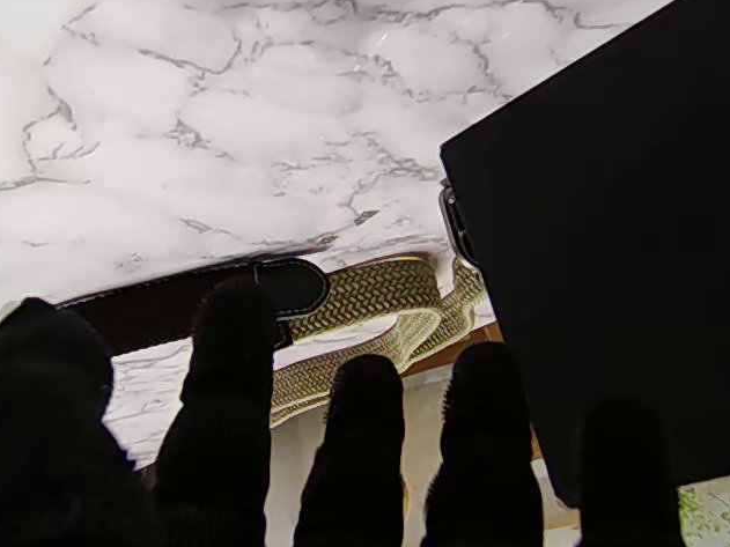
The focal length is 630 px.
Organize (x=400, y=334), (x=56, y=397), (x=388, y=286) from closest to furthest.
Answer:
(x=56, y=397)
(x=388, y=286)
(x=400, y=334)

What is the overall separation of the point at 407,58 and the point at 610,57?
0.237 ft

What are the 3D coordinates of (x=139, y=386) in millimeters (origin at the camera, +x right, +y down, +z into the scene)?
(-174, 87, 476)

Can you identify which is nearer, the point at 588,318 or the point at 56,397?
the point at 56,397

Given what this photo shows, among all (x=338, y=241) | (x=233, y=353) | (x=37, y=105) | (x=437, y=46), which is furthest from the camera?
(x=338, y=241)

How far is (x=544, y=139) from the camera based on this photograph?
0.233 meters

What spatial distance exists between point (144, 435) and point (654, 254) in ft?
1.885

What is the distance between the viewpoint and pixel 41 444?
0.062 metres

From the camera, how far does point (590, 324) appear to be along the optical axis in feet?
0.709

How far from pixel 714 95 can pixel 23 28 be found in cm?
19.9

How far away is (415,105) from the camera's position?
0.230 meters

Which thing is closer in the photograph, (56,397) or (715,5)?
(56,397)

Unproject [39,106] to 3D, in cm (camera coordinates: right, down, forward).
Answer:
(-9.5, -4.9, 18.0)

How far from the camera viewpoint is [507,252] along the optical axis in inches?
9.31

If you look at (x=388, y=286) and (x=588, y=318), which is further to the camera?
(x=388, y=286)

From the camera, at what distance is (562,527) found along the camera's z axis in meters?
0.578

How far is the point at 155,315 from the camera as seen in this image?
0.313 metres

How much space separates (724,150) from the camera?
7.83 inches

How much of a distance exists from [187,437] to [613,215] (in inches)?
6.43

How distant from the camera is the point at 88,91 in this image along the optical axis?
181 mm

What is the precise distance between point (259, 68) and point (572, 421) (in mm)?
153

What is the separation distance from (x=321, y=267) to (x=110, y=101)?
177 millimetres

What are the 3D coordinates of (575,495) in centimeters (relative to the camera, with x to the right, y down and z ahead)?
(6.9, 7.4, 21.1)
